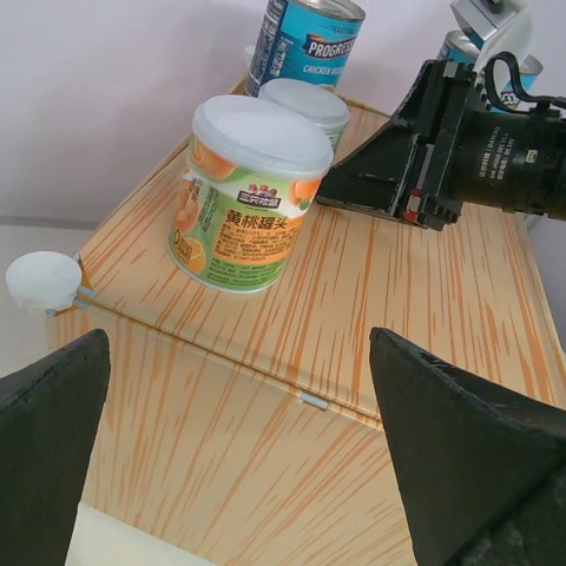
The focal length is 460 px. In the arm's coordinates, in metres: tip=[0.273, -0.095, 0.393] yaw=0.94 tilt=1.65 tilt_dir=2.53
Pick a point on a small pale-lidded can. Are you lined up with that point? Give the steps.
Small pale-lidded can: pixel (310, 100)
Where the gripper would land, going straight down: (197, 435)
Gap right in the picture ≈ 0.053 m
Gap up in the picture ≈ 0.227 m
Picture right, in the arm's axes = (cos(yaw), sin(yaw)) = (cos(0.94), sin(0.94)) = (0.590, 0.808)
Picture up, in the arm's axes = (-sin(yaw), cos(yaw)) = (-0.808, 0.590)
Move = gap right × picture right + gap up × picture up = 0.053 × (0.590, 0.808) + 0.227 × (-0.808, 0.590) = (-0.152, 0.177) m
Target = tip + move = (0.273, -0.095) + (-0.152, 0.177) = (0.121, 0.082) m
Length of the move = √((-0.152)² + 0.177²) = 0.233 m
Lined up (within 0.02 m)? 0.233 ≥ 0.02, so no
